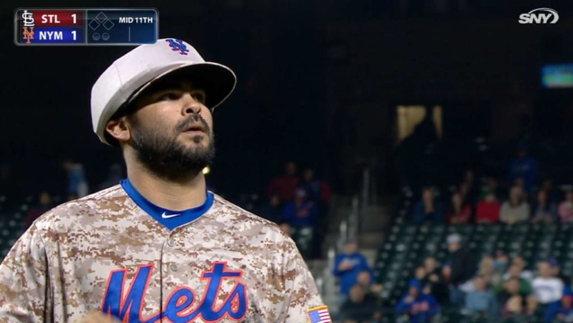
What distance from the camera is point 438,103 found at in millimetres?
12984

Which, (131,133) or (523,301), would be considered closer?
(131,133)

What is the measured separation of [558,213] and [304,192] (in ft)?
5.02

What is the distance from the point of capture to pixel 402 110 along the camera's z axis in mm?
12953

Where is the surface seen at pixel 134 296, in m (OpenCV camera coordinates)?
(-0.25, 0.22, 3.63)

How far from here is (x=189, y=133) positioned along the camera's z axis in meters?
3.77

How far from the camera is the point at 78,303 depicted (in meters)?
3.58

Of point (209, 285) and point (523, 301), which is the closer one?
point (209, 285)

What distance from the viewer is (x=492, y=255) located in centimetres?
1256

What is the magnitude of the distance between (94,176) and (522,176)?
260 cm

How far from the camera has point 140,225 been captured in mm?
3781

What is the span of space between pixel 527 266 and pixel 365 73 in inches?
59.5

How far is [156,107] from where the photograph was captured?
3.82 m

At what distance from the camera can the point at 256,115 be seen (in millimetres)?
12820

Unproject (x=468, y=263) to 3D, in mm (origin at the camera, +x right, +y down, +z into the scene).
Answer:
(1033, 578, 12461)

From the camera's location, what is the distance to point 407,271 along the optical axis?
12367 mm

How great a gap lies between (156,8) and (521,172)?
3.23m

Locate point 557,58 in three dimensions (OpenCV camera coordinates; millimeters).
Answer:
(1583, -604, 12820)

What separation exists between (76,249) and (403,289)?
8.63 m

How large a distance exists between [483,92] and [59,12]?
4334 mm

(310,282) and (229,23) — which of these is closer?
(310,282)
